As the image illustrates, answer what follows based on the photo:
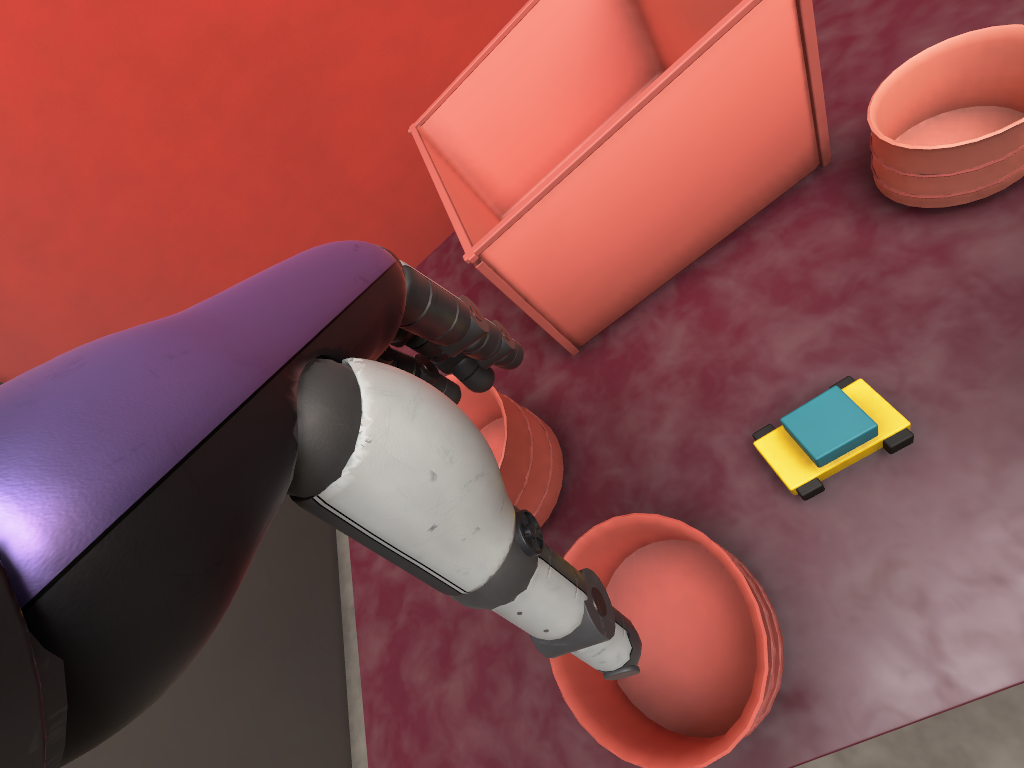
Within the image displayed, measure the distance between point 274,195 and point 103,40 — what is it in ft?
1.30

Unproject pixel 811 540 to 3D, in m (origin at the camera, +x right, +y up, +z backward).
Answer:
(0.255, -0.133, -0.399)

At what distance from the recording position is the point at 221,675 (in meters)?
1.34

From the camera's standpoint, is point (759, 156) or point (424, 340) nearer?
point (424, 340)

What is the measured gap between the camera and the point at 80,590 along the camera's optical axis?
7.0 cm

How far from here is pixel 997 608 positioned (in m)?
0.32

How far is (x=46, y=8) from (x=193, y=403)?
4.314 ft

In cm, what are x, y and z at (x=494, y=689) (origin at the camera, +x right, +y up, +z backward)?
(-1.9, -33.3, -51.1)

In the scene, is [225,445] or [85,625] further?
[225,445]

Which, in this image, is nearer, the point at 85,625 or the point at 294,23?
the point at 85,625

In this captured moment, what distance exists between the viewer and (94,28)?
903 mm

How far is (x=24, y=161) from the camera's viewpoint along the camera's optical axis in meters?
1.01

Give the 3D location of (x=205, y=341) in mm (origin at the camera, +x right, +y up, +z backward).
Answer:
(-68, 9, -104)

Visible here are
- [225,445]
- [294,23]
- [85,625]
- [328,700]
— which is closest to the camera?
[85,625]

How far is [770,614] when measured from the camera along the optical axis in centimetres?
36.6

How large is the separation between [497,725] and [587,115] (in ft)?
2.79

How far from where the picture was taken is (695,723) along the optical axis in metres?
0.39

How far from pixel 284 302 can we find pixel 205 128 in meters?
1.26

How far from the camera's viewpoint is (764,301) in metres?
0.51

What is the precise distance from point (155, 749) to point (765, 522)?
1.51 metres

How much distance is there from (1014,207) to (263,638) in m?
1.90

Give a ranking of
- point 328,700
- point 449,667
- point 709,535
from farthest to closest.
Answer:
point 328,700, point 449,667, point 709,535

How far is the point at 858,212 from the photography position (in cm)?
48.6
